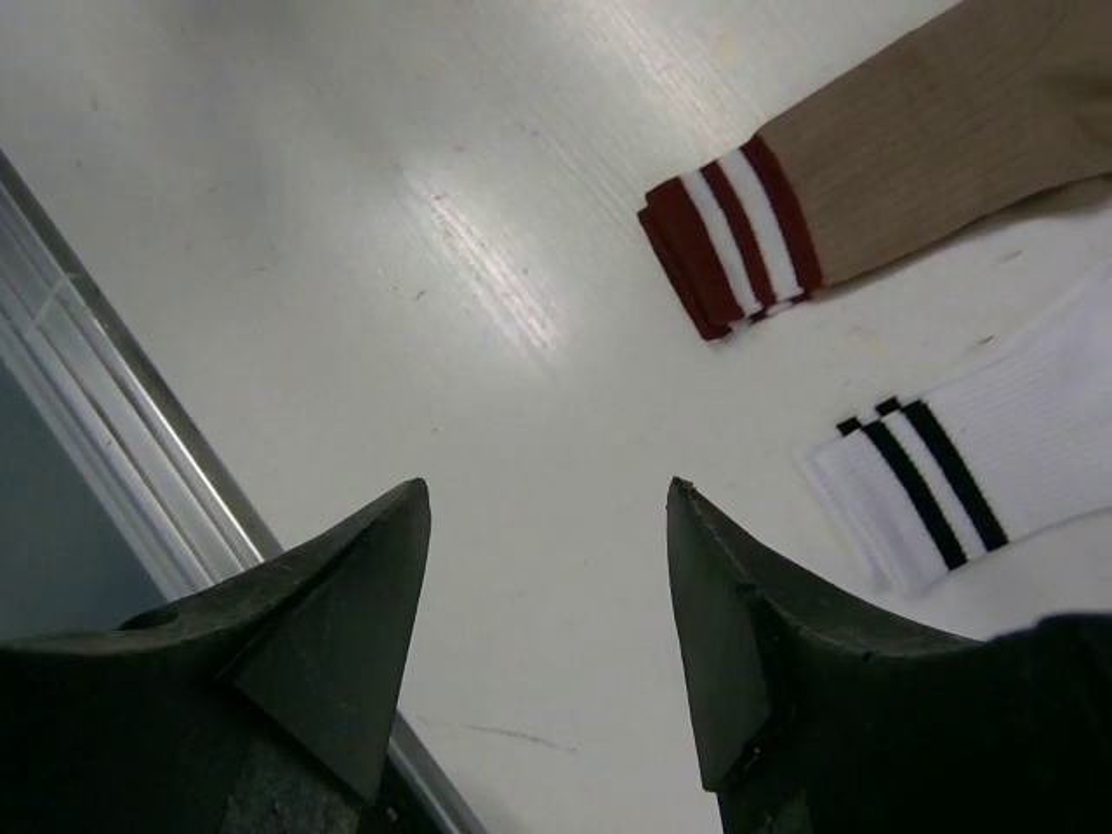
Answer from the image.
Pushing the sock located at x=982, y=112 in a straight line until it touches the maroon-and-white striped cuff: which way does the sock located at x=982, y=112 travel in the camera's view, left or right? left
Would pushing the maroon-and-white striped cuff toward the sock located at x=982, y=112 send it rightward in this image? yes
